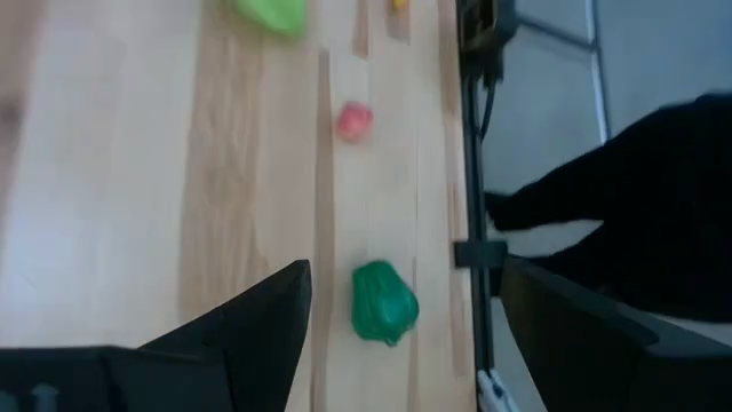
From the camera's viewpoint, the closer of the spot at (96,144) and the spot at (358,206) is the spot at (96,144).
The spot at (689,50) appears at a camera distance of 178.0 cm.
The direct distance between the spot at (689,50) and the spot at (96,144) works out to 242.7 cm.
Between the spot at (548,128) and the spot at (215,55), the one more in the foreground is the spot at (215,55).
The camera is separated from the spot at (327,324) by 27.2 cm.
